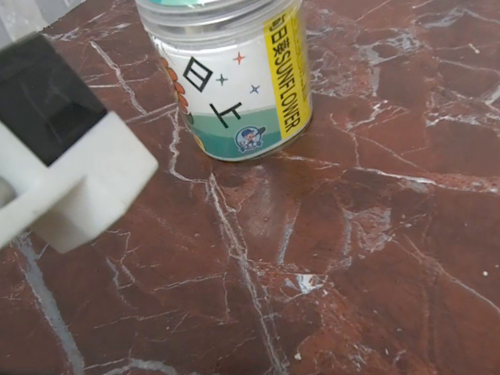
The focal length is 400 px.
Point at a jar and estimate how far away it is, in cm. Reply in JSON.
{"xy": [225, 51], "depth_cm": 18.8}
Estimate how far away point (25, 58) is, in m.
0.097
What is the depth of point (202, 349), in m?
0.170
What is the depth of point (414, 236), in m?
0.189
